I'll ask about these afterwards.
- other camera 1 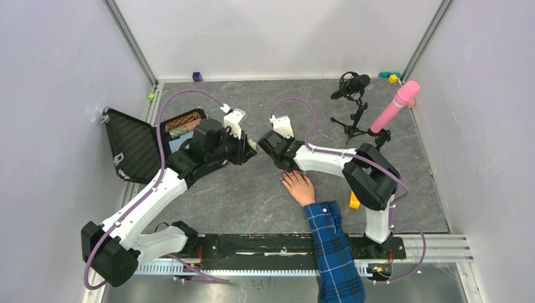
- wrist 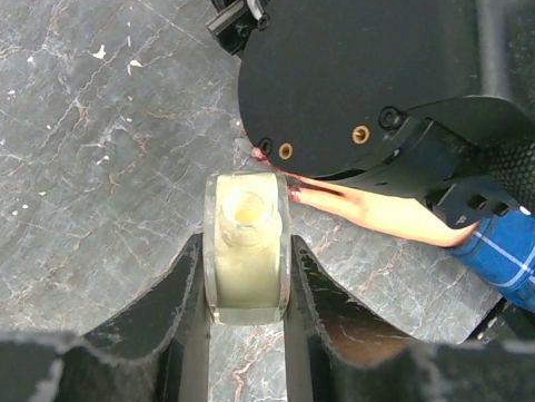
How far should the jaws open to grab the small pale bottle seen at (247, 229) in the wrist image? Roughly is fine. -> About 2 centimetres.
